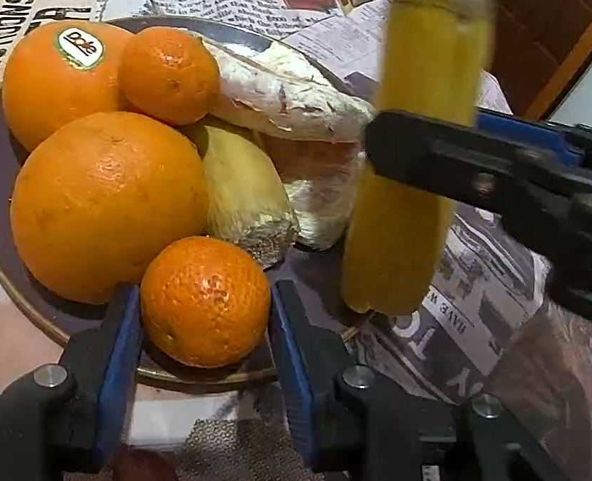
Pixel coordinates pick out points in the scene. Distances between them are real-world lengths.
From the spot at x=332, y=416 to the spot at x=10, y=181 it is 140 mm.
The picture puts the spot at x=480, y=166 at a depth of 93 mm.
The offset in depth of the spot at x=245, y=241 relative to the spot at x=332, y=416 is 68 mm.
The distance from the camera to the spot at x=35, y=322 is 126 mm.
Relative to the camera, the spot at x=10, y=181 sits at a depth of 137 mm.
The distance from the camera to the spot at x=496, y=206 is 91 mm.
Judging by eye, the spot at x=98, y=341 is 88 mm from the camera.
The 3D distance between the spot at x=245, y=241 and the spot at x=480, y=166 comes to 81 mm.
